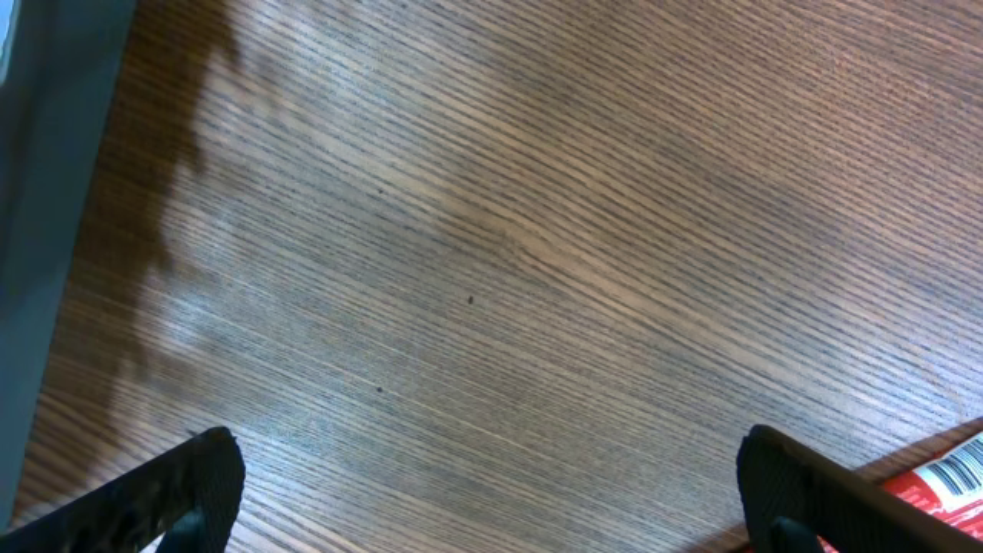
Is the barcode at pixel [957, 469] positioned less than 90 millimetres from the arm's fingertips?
no
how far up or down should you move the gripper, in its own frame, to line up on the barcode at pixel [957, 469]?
52 millimetres down
